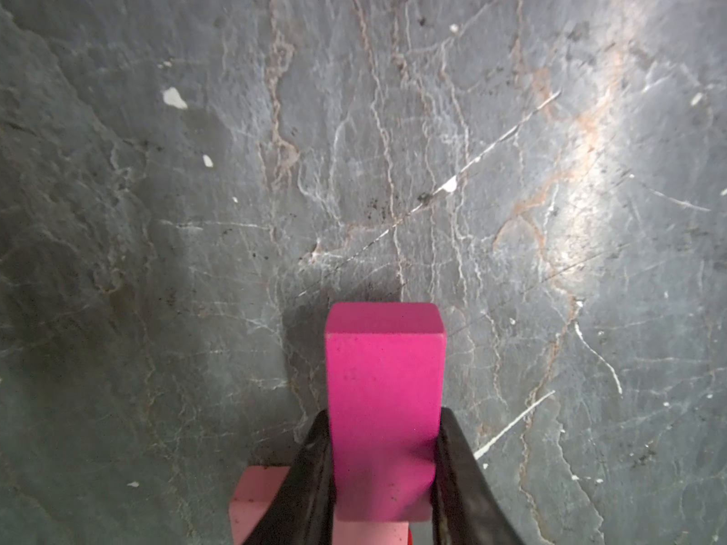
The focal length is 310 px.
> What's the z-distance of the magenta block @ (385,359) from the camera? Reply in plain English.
Looking through the camera, the magenta block @ (385,359) is about 7.1 centimeters away.
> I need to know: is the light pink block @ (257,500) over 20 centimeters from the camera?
No
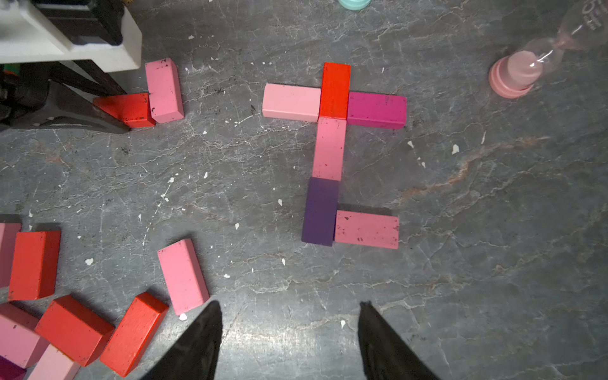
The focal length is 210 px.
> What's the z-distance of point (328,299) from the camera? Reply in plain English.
Looking through the camera, point (328,299) is about 21.1 centimeters away.
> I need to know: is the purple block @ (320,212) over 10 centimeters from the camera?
Yes
